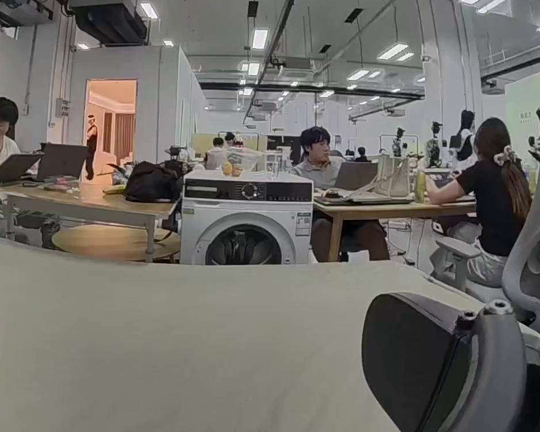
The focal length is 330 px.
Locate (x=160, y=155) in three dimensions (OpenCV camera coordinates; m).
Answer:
(-2.129, -1.162, 6.059)

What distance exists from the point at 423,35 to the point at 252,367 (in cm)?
756.9

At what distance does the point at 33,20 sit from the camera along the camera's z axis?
162.75 inches

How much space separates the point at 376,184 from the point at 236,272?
89.6cm

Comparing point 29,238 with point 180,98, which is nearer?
point 29,238

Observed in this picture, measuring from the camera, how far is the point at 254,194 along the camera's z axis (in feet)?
4.755

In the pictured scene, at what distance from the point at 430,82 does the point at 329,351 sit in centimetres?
698.6

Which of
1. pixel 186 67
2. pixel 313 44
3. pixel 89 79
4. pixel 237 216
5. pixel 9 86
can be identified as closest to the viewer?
pixel 237 216

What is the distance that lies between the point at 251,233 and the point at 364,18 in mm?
8944

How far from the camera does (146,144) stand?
594.4cm

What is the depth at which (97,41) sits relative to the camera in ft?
17.880

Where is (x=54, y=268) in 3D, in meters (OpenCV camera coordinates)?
(-0.643, 0.197, 0.864)

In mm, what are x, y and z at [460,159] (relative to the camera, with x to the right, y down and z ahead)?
(2514, -562, 3880)

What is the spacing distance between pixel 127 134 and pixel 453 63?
22.721ft

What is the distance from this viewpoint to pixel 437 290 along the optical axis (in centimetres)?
96.7

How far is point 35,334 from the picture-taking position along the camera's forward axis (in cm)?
52.2

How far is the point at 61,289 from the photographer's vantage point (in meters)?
0.749

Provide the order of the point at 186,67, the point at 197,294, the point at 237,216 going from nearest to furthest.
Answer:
the point at 197,294 → the point at 237,216 → the point at 186,67

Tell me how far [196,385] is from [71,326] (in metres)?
0.303

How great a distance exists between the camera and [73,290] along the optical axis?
2.502ft

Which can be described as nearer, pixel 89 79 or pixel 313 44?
pixel 89 79

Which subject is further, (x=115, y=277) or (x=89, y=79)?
(x=89, y=79)

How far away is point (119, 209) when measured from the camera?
1153 millimetres
